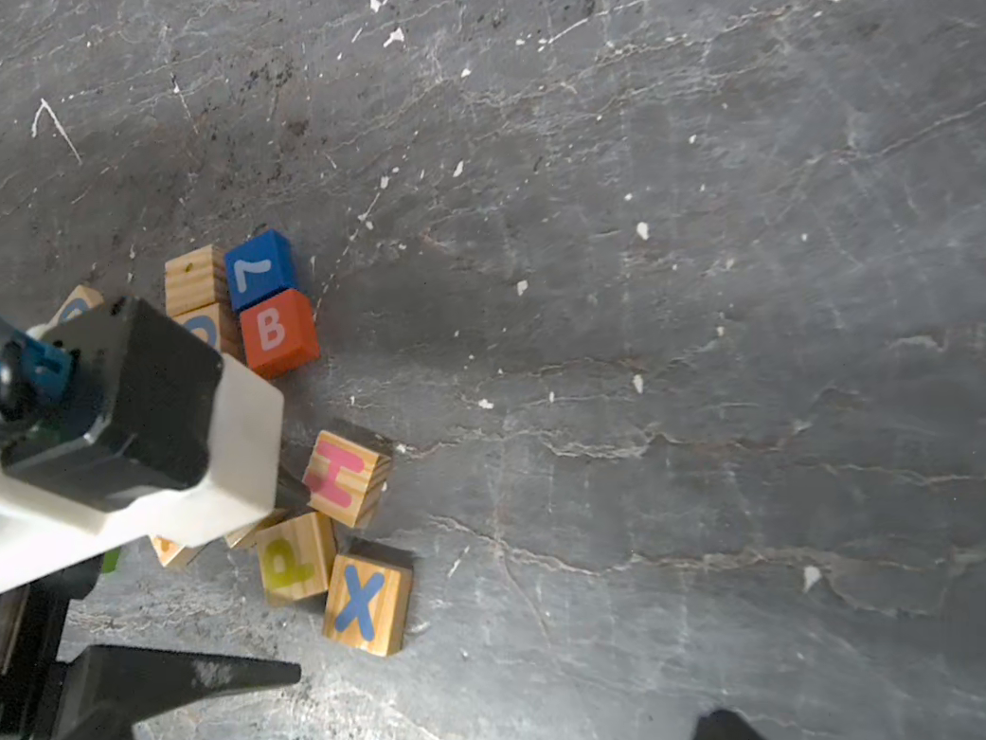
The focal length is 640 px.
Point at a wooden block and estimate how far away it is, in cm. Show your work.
Position in the image: (293, 547)
Opposite edges: (261, 566), (335, 548)
Apparent size = √((335 - 261)² + (566 - 548)²) = 76 px
Actual size ≈ 3.3 cm
Depth = focal length × actual size / apparent size = 640 × 3.3 / 76 = 27.8 cm
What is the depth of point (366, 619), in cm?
24.5
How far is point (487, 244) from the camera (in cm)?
27.2
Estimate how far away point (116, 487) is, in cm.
12.2
